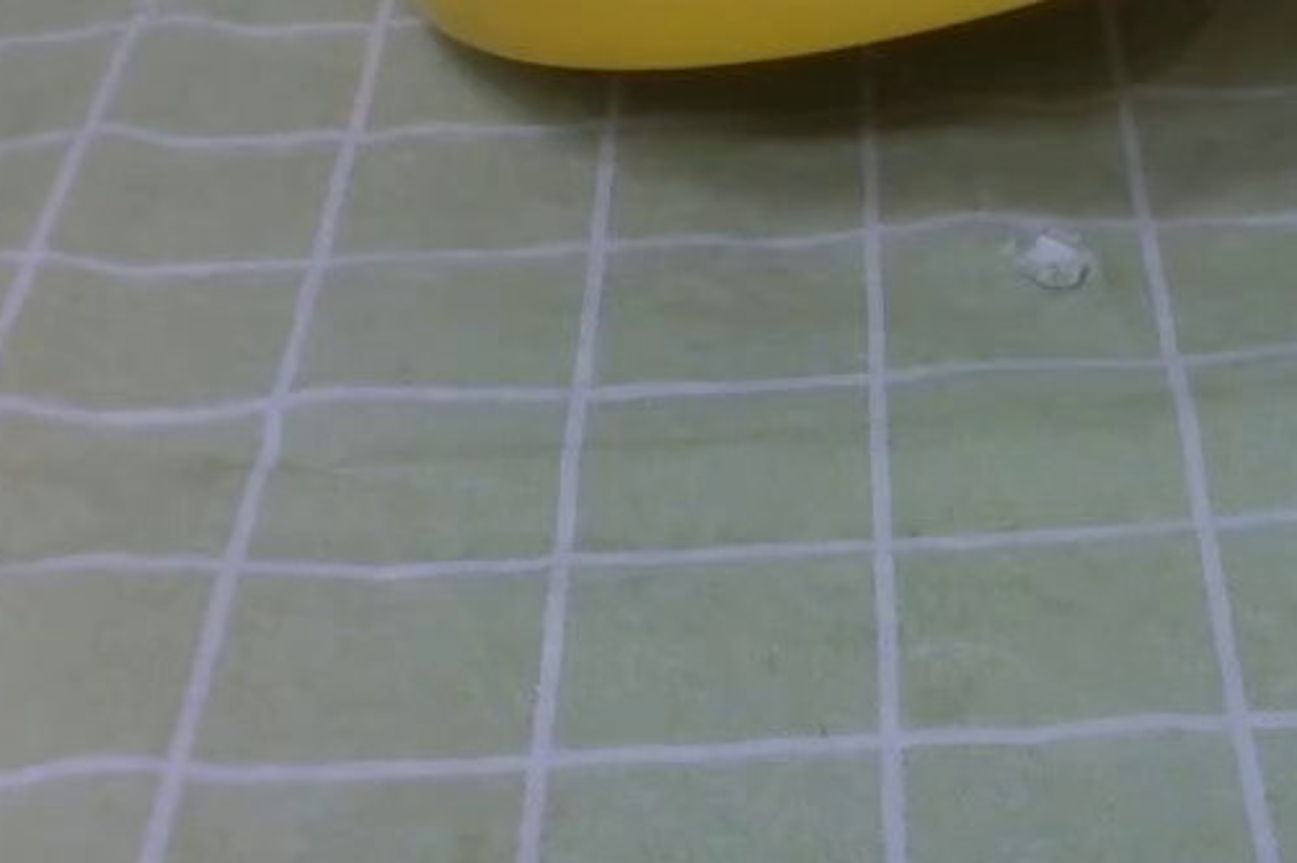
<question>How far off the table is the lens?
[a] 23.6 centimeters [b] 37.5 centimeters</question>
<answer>a</answer>
